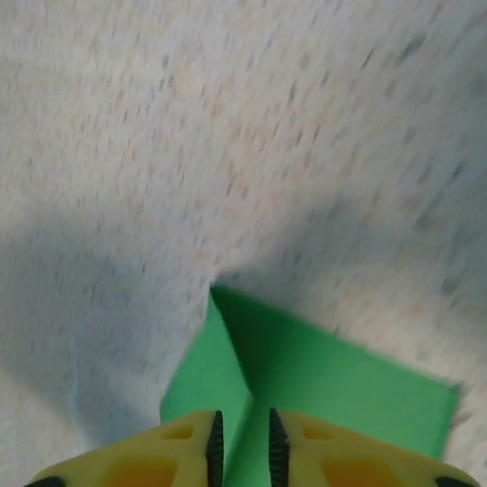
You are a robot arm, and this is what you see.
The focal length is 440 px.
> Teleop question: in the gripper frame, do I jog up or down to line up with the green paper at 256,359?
down
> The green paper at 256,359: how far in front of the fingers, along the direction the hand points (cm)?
6.1
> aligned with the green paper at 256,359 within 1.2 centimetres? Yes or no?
No.
